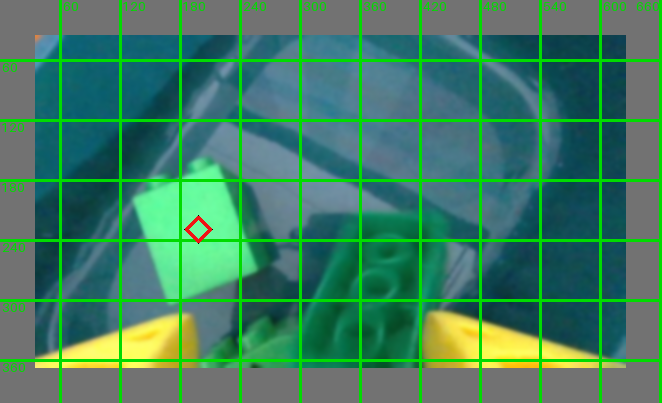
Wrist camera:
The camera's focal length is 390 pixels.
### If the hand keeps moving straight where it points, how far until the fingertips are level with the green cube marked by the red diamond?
1.6 inches

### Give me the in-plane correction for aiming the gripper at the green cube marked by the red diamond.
1.4 inches left, then 0.1 inches up

